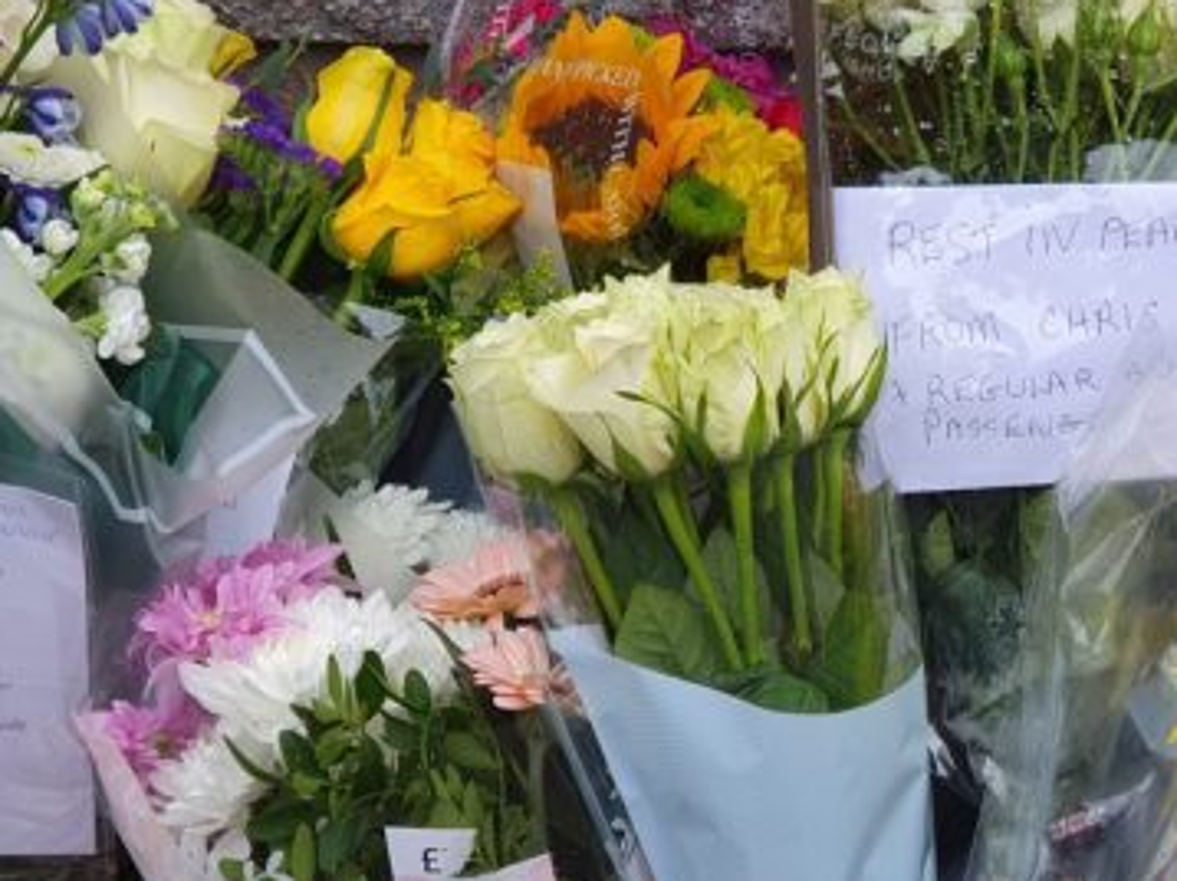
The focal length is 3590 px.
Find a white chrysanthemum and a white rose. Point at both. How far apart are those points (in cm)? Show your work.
White chrysanthemum: at (307, 659), depth ≈ 119.4 cm
White rose: at (156, 100), depth ≈ 134.7 cm
Gap in the image plane ≈ 21.8 cm
Depth gap = 134.7 − 119.4 = 15.3 cm
Straight-line distance = √(gap in the image plane² + depth gap²) = √(21.8² + 15.3²) = 26.6 cm
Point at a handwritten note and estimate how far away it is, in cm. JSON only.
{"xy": [1053, 323], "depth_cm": 128.9}
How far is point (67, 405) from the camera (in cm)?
125.1
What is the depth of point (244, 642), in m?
1.206
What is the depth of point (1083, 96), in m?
1.316
